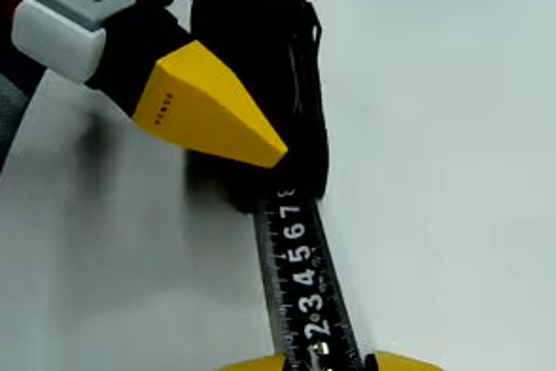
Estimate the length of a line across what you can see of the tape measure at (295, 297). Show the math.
True size ~ 2.2 cm
Edges: (269, 305), (336, 285)
Size in the image = sqrt((336 - 269)**2 + (305 - 285)**2) = 70 px
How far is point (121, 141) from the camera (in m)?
0.201
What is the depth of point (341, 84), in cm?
22.0
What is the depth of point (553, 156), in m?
0.169
